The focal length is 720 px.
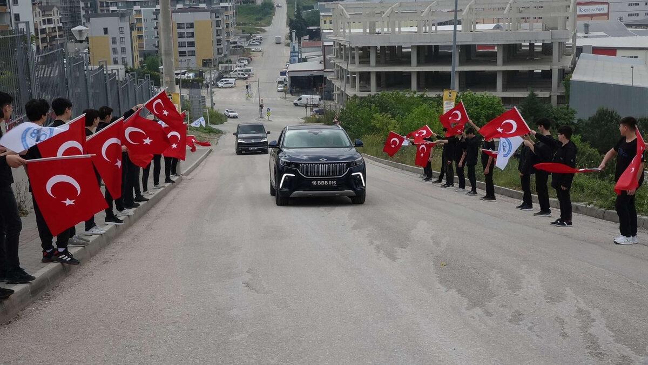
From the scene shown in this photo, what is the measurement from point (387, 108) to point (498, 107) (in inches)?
440

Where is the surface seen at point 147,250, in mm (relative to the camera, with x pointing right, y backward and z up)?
(-2699, -11023, -1030)

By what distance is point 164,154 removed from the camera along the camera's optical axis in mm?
19938

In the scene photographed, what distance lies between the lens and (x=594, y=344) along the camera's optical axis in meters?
6.13

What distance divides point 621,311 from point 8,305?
6.12 metres

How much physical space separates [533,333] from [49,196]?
5.65m

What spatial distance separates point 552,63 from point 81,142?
75.7 m

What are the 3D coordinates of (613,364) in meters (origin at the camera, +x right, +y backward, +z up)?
(2.28, -5.69, -1.43)

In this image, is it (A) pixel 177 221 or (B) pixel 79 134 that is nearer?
(B) pixel 79 134

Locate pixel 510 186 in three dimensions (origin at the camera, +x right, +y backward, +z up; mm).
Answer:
(5055, -19625, -117)

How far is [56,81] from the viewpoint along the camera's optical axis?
19.1m

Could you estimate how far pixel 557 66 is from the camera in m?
77.4

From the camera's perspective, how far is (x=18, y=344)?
653 cm

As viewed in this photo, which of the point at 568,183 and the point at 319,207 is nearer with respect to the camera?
the point at 568,183

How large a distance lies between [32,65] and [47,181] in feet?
29.7

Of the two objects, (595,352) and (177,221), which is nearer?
(595,352)

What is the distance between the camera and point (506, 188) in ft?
63.2

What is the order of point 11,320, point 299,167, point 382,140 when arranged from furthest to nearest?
point 382,140 → point 299,167 → point 11,320

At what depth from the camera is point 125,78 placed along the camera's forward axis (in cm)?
3691

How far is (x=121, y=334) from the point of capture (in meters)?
6.68

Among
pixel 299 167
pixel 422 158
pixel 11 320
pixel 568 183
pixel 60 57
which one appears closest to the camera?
pixel 11 320

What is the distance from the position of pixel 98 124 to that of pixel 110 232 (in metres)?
1.96

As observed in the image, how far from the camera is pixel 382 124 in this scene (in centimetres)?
4897
